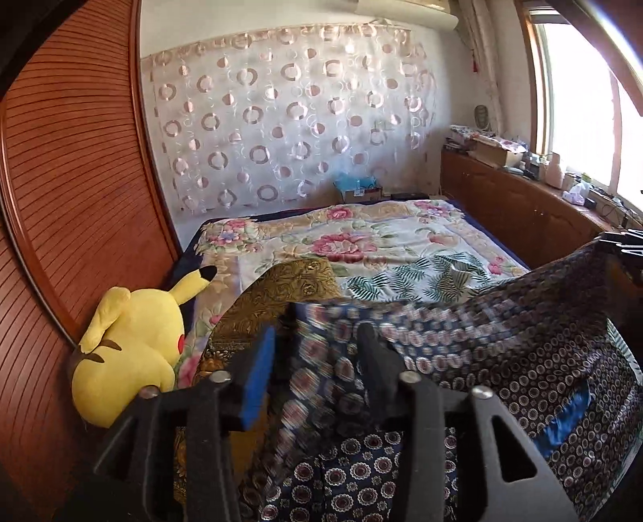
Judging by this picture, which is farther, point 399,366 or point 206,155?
point 206,155

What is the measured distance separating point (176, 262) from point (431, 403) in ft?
3.728

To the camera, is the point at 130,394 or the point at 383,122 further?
the point at 383,122

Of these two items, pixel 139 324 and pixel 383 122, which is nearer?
pixel 139 324

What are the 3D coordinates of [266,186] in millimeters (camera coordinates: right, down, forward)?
(-366, -638, 1780)

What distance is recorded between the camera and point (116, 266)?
56.8 centimetres

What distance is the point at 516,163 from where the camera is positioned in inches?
46.15

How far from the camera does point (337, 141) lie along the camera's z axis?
1.680m

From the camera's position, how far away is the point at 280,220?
4.099 feet

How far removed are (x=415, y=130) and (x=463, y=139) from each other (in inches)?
15.70

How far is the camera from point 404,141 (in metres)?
1.688

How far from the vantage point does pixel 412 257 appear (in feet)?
2.933

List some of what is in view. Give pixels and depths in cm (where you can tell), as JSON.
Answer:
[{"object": "dark patterned garment", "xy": [502, 361]}, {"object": "floral bed", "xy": [382, 249], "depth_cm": 95.9}, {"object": "yellow plush toy", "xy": [133, 353], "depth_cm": 36.1}]

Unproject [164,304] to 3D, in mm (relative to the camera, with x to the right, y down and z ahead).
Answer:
(-341, 77, 485)

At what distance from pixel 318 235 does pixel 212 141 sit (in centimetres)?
116.6

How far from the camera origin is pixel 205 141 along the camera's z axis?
1505mm

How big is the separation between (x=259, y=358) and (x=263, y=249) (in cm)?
95.9

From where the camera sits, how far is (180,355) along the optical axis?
464mm
